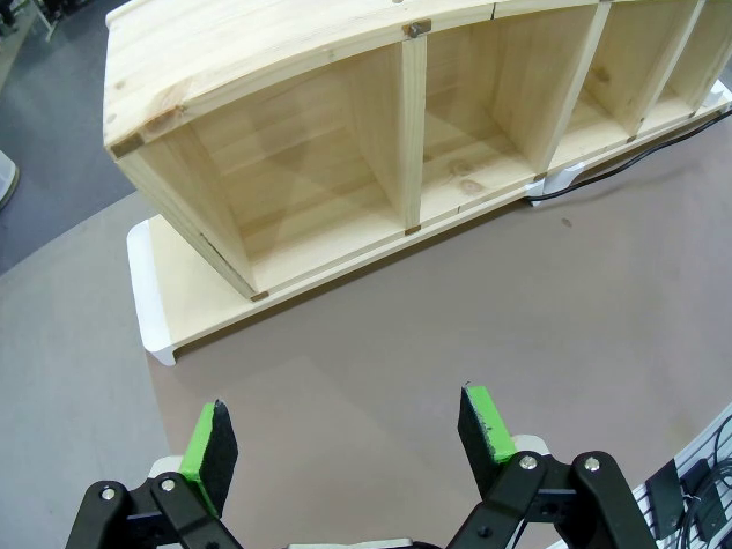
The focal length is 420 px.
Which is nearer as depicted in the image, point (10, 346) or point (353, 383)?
point (353, 383)

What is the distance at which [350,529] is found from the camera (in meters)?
0.41

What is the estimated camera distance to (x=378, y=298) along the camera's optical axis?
51.5cm

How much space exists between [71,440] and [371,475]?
1505mm

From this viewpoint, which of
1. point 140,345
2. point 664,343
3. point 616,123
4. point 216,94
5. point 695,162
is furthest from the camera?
point 140,345

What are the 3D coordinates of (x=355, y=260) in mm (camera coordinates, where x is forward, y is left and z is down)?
(479, 12, -16)

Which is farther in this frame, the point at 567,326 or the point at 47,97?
the point at 47,97

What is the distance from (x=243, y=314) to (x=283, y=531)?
0.855 ft

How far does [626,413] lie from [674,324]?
150mm

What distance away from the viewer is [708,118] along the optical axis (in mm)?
599

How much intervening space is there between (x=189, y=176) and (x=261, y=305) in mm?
187

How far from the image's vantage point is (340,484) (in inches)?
17.06

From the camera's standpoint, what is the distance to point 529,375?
1.514ft

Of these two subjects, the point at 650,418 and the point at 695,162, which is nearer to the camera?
the point at 650,418

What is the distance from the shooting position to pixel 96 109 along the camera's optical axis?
1.69 metres

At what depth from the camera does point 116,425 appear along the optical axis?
4.214 ft

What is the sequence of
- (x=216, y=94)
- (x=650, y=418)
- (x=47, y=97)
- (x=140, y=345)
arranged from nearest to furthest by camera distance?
(x=216, y=94) < (x=650, y=418) < (x=140, y=345) < (x=47, y=97)

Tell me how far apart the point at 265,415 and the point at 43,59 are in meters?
3.17

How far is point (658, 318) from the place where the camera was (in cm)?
46.8

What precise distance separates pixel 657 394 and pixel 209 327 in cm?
56.6

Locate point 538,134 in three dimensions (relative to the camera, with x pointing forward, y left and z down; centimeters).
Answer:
(44.2, -20.1, -16.4)

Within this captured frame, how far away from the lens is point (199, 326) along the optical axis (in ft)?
1.54

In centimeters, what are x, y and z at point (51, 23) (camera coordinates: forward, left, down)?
(214.5, 245.0, -197.3)
